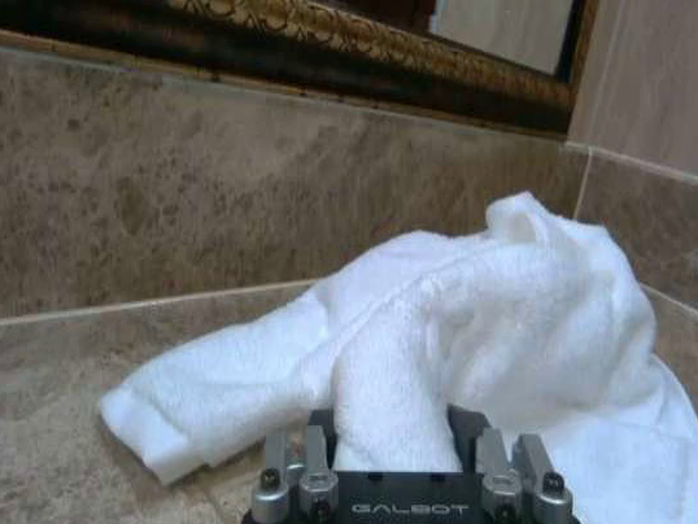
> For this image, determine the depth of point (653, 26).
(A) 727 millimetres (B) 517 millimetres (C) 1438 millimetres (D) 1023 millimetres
B
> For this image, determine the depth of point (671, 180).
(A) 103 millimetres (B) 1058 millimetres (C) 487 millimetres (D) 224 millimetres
C
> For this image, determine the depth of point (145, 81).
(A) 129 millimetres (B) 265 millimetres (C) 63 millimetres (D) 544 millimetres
B
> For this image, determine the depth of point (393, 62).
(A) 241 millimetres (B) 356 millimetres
B
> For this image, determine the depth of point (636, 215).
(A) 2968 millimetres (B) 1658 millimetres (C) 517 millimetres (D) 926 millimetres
C
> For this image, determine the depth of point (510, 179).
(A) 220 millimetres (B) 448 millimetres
B
